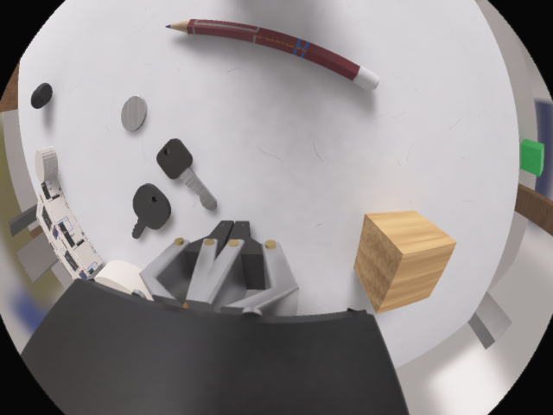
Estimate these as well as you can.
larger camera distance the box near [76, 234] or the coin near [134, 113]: box
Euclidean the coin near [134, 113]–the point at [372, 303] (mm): 170
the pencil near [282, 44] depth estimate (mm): 58
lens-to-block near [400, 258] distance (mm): 63
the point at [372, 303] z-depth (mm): 82
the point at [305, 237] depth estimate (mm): 104
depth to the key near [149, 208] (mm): 93
